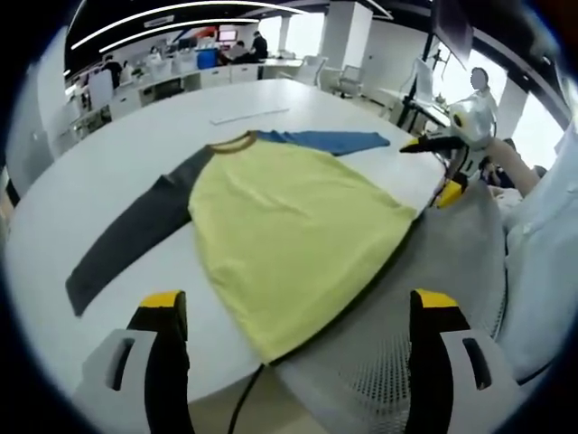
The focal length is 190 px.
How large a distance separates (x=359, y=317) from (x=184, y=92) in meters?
3.501

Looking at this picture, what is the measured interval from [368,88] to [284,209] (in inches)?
204.79

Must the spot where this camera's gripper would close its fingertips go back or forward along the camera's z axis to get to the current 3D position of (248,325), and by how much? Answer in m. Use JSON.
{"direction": "forward", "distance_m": 0.065}

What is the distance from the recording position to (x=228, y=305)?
0.203 m

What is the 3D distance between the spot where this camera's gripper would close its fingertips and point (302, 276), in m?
0.124

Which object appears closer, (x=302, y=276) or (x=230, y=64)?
(x=302, y=276)

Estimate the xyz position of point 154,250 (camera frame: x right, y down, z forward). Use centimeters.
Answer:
(-21.6, 5.7, 23.0)

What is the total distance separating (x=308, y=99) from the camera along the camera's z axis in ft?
2.643

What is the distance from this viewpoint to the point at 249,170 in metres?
0.376

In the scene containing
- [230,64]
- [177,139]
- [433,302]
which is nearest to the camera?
[433,302]

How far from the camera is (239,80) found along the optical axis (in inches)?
78.64

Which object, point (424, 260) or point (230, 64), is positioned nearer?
point (424, 260)

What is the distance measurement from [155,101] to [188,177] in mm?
3181

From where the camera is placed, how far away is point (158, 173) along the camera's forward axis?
342mm

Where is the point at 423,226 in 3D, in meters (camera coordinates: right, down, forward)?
(0.263, 0.029, 0.335)

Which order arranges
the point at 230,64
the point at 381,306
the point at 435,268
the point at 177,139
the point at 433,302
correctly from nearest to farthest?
the point at 433,302
the point at 381,306
the point at 435,268
the point at 177,139
the point at 230,64

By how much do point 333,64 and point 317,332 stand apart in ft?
15.241

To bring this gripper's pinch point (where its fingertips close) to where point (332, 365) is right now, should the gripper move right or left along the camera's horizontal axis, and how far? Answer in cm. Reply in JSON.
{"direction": "right", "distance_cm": 4.5}

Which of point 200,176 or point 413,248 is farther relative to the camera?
point 200,176

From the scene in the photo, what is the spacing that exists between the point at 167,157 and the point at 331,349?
50.9cm

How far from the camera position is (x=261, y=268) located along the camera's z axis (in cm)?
24.4

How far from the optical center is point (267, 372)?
0.511ft

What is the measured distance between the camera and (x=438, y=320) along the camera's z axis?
2.36 inches

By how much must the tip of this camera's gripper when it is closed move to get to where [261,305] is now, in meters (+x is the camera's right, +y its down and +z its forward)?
(-0.040, 0.061, 0.085)

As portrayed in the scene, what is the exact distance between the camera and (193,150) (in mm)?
410

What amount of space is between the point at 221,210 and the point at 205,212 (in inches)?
1.09

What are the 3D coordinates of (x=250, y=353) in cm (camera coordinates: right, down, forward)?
(-5.1, 15.7, 16.8)
